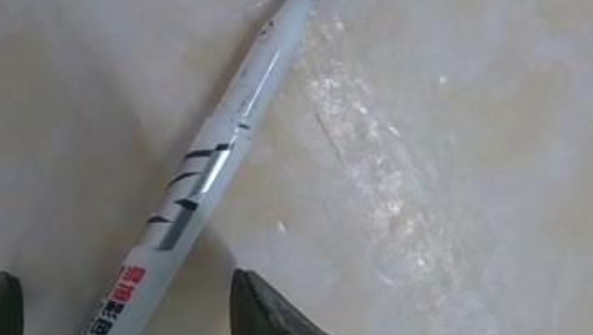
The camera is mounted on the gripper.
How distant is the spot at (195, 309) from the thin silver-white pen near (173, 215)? 2.4 cm
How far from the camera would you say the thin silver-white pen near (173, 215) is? 14.1 cm
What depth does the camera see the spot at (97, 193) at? 14.3 cm
